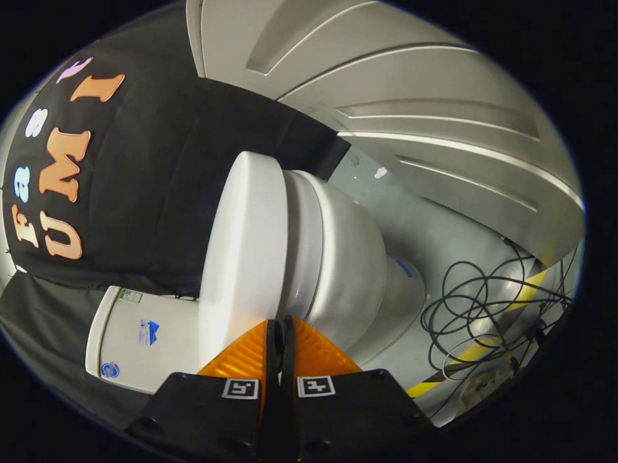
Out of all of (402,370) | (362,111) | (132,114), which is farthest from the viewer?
(132,114)

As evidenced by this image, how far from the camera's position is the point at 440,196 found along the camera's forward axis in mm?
340

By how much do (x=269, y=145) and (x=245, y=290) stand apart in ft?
3.344

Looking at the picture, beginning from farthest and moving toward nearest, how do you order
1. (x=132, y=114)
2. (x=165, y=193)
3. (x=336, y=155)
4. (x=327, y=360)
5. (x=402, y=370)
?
(x=336, y=155) → (x=165, y=193) → (x=132, y=114) → (x=402, y=370) → (x=327, y=360)

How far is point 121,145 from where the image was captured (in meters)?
0.585

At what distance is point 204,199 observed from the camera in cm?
100.3

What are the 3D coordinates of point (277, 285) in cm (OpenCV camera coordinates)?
(-2.0, 4.1, 12.9)

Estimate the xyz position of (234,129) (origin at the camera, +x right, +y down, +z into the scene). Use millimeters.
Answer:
(-337, -569, 835)

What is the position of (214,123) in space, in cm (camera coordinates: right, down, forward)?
(-42.1, -59.6, 77.3)

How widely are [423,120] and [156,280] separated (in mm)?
1654

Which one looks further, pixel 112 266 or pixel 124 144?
pixel 112 266

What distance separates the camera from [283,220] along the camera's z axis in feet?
0.481

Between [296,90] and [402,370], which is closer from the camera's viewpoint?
[296,90]

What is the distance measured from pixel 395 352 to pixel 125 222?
138.1 centimetres

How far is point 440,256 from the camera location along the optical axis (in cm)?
41.2

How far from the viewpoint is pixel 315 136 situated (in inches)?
41.07

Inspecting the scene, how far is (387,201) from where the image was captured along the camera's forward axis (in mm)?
596

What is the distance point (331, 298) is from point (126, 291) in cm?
58.7

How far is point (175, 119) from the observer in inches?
26.28

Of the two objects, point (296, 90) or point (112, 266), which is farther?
point (112, 266)

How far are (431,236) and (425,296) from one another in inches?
6.39

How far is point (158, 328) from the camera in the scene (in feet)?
1.101

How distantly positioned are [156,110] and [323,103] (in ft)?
2.979
